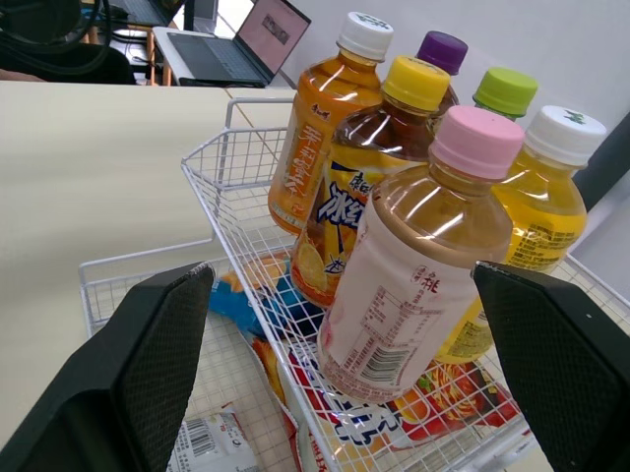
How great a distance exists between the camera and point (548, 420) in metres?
0.072

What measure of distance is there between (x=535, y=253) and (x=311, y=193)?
156 millimetres

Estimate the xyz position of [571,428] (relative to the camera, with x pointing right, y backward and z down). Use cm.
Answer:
(4.4, -6.6, 3.3)

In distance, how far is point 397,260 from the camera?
0.153m

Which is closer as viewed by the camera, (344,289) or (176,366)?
(176,366)

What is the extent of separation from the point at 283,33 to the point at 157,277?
1.205 metres

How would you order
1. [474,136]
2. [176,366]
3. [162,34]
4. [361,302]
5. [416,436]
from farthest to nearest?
[162,34] → [416,436] → [361,302] → [474,136] → [176,366]

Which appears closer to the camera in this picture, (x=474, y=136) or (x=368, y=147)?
(x=474, y=136)

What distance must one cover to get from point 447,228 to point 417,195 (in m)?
0.018

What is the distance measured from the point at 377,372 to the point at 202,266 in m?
0.127

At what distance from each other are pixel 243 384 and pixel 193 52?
1.122 metres

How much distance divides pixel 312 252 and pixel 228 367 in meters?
0.190

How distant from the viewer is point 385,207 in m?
0.155

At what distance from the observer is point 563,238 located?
0.606 feet

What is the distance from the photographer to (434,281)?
0.151m

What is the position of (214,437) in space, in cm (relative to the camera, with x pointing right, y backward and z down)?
(-7.6, -27.3, 14.1)

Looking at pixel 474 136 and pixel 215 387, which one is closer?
pixel 474 136

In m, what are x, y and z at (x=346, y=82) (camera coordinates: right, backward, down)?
(0.017, -0.243, -0.100)

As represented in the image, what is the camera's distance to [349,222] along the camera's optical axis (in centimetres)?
20.9

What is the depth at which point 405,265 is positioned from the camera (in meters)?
0.152

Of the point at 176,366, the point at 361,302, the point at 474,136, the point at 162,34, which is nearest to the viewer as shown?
the point at 176,366

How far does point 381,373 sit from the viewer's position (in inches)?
7.54

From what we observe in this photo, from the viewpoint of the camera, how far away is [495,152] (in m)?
0.132
